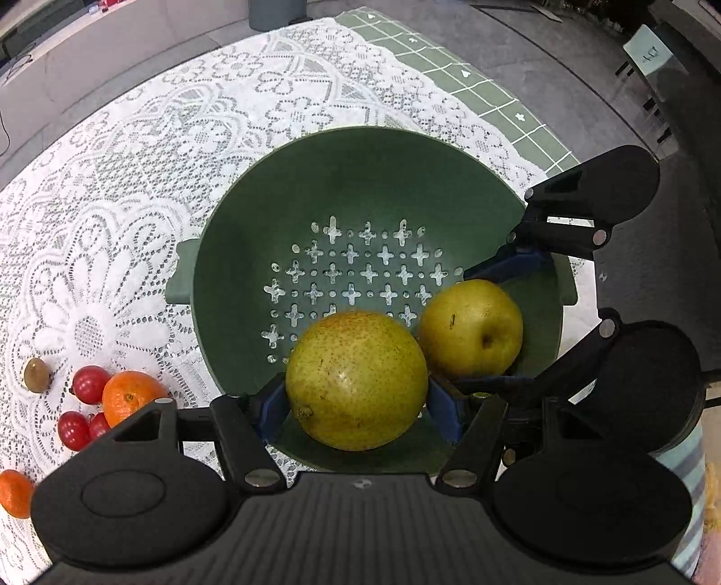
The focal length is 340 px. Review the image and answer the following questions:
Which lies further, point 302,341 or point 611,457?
point 302,341

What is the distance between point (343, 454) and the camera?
5.64 inches

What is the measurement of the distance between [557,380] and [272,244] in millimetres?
184

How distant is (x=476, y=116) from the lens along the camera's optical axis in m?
0.331

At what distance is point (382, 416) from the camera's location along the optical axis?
0.120 m

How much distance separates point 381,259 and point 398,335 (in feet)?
0.408

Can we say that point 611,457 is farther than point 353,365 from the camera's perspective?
No

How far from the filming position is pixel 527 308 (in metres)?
0.187

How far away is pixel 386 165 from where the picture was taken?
0.693ft

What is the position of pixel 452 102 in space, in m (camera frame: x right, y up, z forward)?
(0.105, 0.231, 0.334)

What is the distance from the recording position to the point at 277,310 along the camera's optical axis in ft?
0.740

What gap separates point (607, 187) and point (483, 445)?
0.122 metres

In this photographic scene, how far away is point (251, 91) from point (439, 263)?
0.898 feet

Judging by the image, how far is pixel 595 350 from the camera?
9.9cm

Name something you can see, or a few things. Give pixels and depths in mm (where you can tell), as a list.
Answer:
- green checked cloth (473, 80): 362 mm
- mandarin (130, 396): 160 mm
- large speckled green pear (356, 380): 119 mm
- yellow pear (470, 328): 165 mm
- small brown fruit (35, 374)
- white lace tablecloth (112, 202)

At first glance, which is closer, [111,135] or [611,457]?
[611,457]

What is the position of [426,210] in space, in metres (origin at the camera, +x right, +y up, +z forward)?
(0.047, 0.066, 0.238)

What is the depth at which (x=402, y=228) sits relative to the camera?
0.839ft
